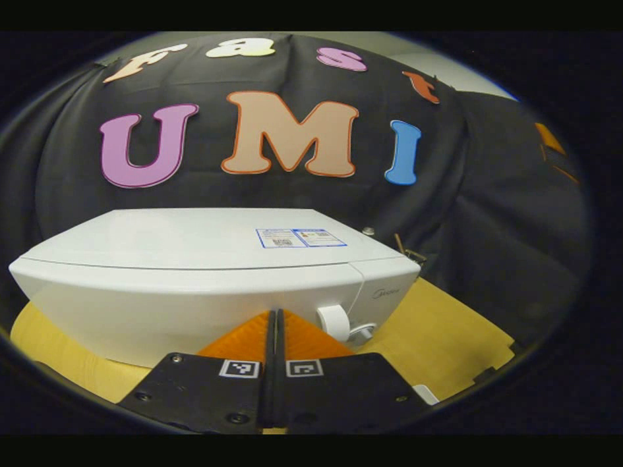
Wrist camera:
<question>Pixel (x=209, y=173): more than 80 cm from the lens or not?</question>
<answer>No.</answer>
<question>In this picture, how far from the camera is pixel (x=217, y=153) in centimeters?</question>
<answer>42.5</answer>
<question>Distance between pixel (x=333, y=98) and pixel (x=340, y=157) please
Answer in centimeters.</question>
<answer>20.5</answer>
<question>distance camera pixel (x=305, y=197)
Answer in centimeters.</question>
<answer>56.1</answer>
<question>i need the depth for pixel (x=254, y=276)
Answer in centimeters.</question>
<answer>13.4</answer>
<question>At what distance from the camera does pixel (x=114, y=280) appear in centimeters?</question>
<answer>8.7</answer>
<question>Depth of pixel (x=340, y=157) from the viewer in centimeters?</question>
<answer>54.6</answer>
